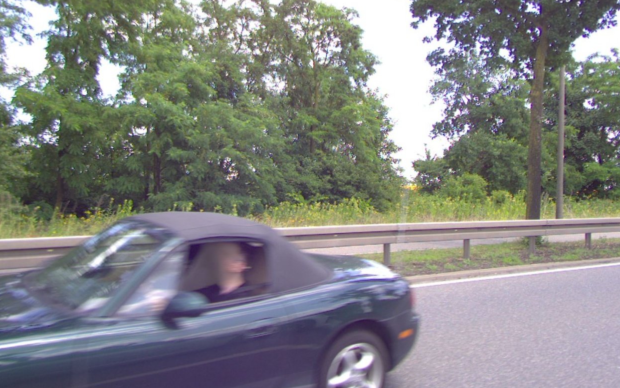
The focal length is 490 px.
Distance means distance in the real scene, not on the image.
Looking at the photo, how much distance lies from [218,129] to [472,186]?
1436 centimetres

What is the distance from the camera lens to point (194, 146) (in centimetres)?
1670

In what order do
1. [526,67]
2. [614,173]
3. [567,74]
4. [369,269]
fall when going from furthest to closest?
[567,74] > [614,173] > [526,67] > [369,269]

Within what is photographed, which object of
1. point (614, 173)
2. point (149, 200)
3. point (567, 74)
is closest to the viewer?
point (149, 200)

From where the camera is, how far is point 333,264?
4076mm

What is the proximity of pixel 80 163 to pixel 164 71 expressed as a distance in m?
4.24

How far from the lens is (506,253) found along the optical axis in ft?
31.9

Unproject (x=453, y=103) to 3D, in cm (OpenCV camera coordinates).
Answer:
(907, -559, 3254)

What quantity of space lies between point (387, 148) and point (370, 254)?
1187 inches

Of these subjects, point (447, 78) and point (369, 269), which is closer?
point (369, 269)

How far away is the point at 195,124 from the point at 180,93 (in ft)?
5.02

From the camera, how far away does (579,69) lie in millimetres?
37900

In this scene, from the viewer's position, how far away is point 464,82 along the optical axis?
31.6 meters

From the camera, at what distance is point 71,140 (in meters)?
15.9

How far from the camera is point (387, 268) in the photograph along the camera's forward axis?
135 inches

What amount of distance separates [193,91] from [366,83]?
1555 centimetres

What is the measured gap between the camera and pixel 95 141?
635 inches

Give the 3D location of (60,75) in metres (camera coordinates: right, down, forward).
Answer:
(-9.14, -4.17, 17.01)

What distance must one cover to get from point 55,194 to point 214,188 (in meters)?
7.18

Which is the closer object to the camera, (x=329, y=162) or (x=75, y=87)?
(x=75, y=87)

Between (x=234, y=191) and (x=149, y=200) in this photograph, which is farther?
(x=149, y=200)

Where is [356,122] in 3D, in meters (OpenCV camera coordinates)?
(2.21, -3.38, 24.34)

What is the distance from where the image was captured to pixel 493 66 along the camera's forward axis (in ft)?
38.1
